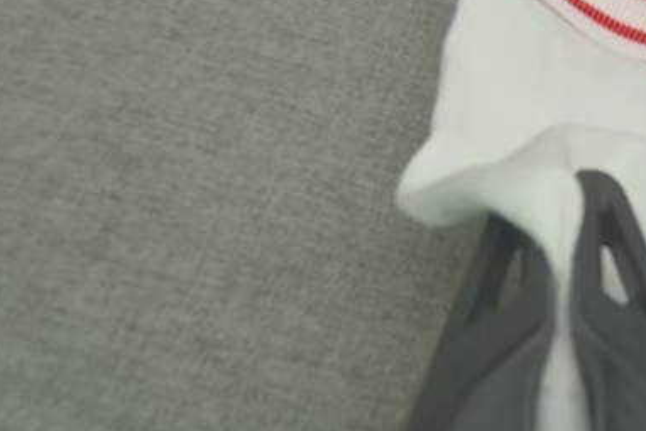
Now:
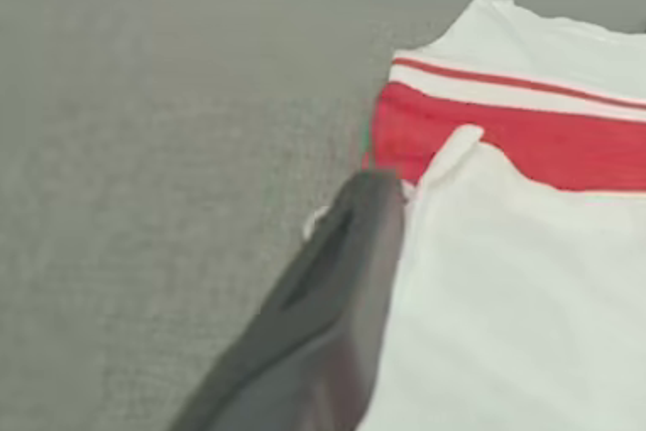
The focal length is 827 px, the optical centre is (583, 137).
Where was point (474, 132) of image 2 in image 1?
moved
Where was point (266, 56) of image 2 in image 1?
out of view
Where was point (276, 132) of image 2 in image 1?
out of view
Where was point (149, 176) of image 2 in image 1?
out of view
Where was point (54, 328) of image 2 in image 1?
out of view
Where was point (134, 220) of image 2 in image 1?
out of view
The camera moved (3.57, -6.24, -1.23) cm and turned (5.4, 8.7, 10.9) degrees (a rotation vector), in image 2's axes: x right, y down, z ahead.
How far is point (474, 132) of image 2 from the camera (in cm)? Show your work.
In image 1: it moved, so can't triangulate
Depth ~ 26.5 cm
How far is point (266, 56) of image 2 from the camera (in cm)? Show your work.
In image 1: out of view, so can't triangulate
Depth ~ 30.3 cm
